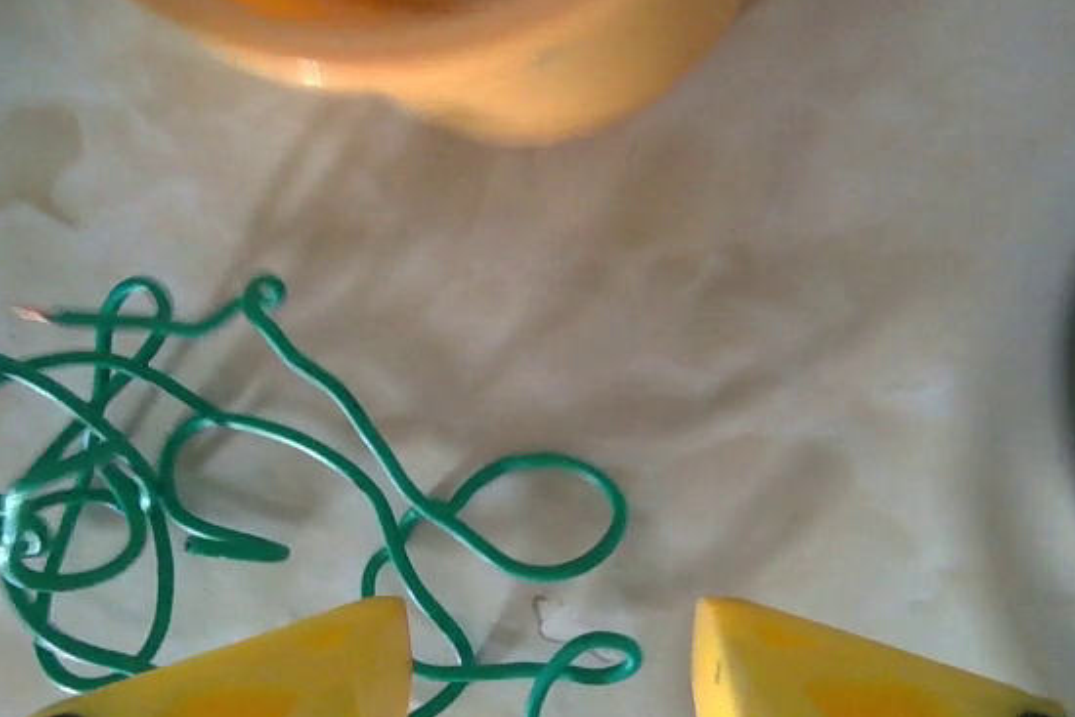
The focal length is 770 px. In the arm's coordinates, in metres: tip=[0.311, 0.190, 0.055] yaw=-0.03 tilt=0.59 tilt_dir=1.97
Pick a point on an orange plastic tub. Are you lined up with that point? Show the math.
Orange plastic tub: pixel (276, 20)
Where the gripper would land: (619, 563)
Offset right in the picture ≈ -0.026 m
Offset up in the picture ≈ 0.070 m
Picture right, in the arm's axes = (cos(yaw), sin(yaw)) = (cos(-0.03), sin(-0.03)) = (1.000, -0.030)
Picture up, in the arm's axes = (-sin(yaw), cos(yaw)) = (0.030, 1.000)
Move = offset right × picture right + offset up × picture up = -0.026 × (1.000, -0.030) + 0.070 × (0.030, 1.000) = (-0.024, 0.071) m
Goal = tip + move = (0.311, 0.190) + (-0.024, 0.071) = (0.287, 0.261) m
Length of the move = √((-0.024)² + 0.071²) = 0.075 m
Lined up (within 0.02 m)? 0.075 ≥ 0.02, so no
